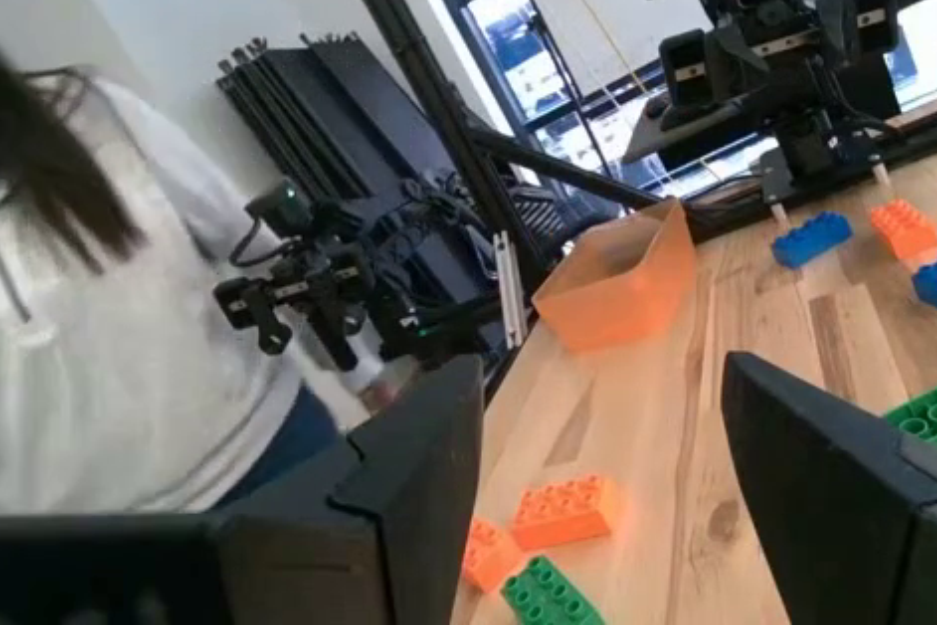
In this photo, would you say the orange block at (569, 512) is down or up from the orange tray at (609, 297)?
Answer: down
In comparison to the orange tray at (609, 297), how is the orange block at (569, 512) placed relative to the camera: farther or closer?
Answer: closer
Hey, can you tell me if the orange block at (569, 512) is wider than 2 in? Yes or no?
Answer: No
